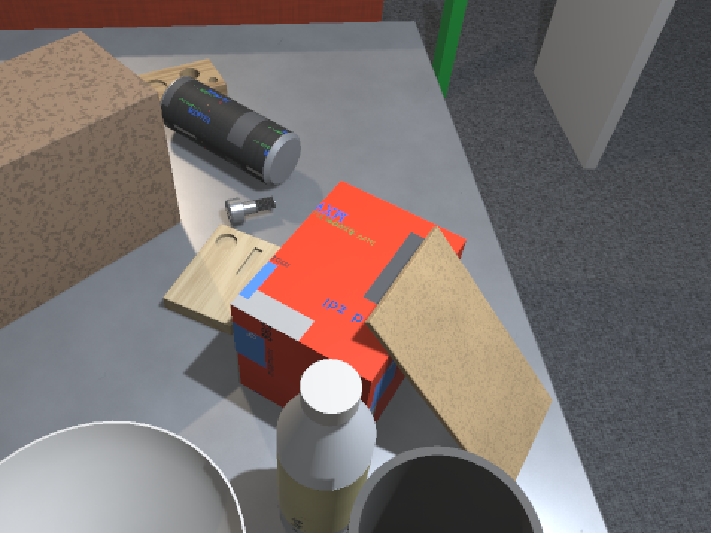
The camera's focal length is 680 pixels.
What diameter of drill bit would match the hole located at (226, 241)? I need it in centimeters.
2

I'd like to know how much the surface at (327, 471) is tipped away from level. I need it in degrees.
68

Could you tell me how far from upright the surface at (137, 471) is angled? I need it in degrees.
34

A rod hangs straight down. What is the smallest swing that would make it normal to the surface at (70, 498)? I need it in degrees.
53

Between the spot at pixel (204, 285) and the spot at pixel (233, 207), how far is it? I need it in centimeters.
8

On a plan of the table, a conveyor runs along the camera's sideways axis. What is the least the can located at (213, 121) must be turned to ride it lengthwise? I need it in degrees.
35

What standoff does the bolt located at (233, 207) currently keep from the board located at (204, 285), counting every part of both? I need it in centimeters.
1

